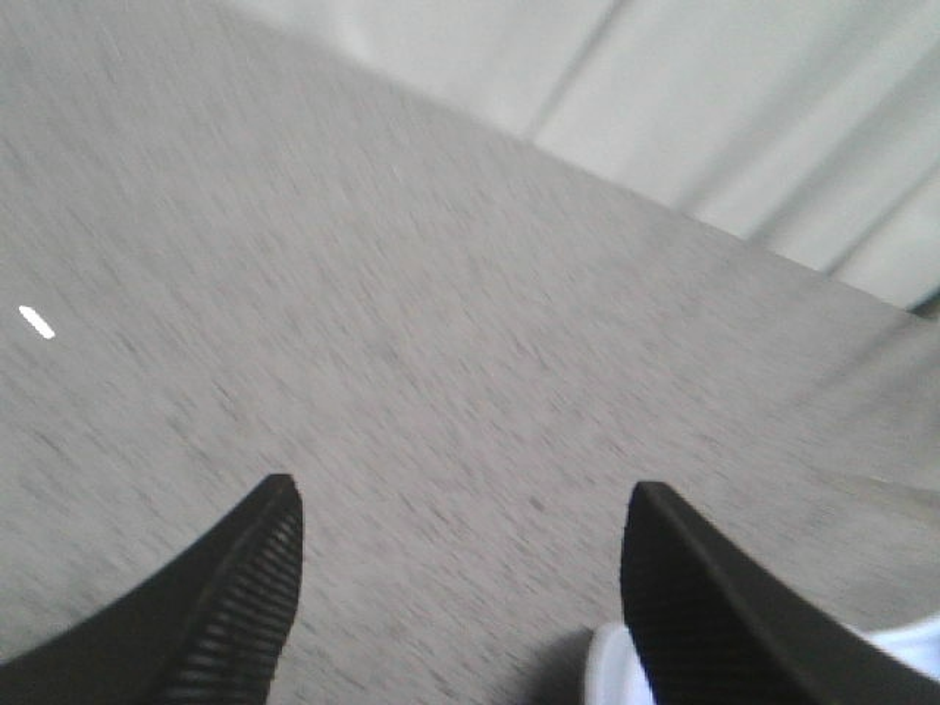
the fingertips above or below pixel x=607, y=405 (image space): Below.
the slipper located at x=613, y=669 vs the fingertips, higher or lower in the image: Lower.
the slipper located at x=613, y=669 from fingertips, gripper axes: 43 mm to the right, 99 mm down, 68 mm forward.
